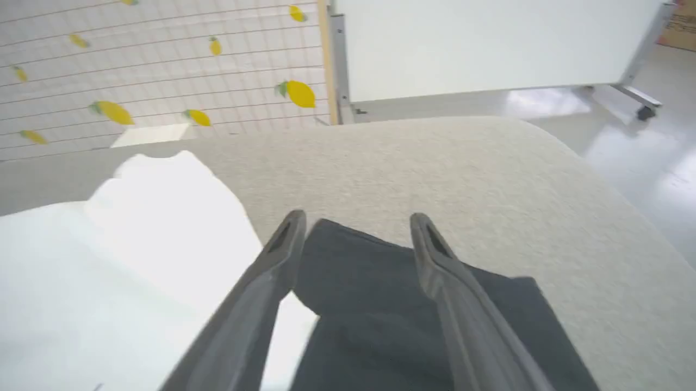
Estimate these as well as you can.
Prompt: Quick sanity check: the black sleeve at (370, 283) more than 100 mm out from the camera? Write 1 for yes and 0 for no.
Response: 1

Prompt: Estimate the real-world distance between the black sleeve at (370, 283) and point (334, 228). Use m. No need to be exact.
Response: Approx. 0.06 m.

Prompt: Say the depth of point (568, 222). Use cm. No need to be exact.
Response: Approx. 23 cm.

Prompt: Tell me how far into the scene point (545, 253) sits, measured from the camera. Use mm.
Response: Approx. 207 mm.

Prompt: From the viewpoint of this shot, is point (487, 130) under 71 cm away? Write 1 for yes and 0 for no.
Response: 1

